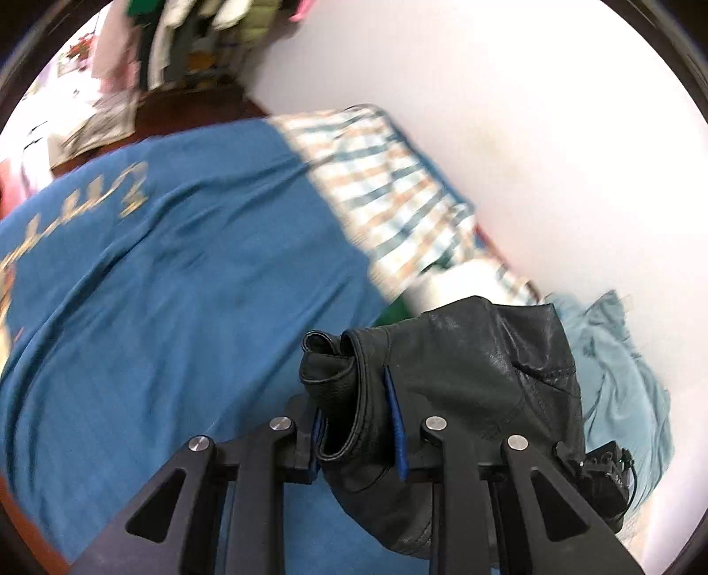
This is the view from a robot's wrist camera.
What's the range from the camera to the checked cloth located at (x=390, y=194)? 65.9 cm.
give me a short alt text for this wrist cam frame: Gripper holding dark garment over bed
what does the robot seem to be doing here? It seems to be picking up or moving a dark, leather-like garment.
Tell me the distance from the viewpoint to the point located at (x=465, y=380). 16.4 cm.
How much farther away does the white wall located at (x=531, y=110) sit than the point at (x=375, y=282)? 13.8 cm.
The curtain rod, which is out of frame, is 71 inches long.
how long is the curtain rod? The curtain rod is 71 inches long.
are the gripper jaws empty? No, they're holding dark, leather-like material.
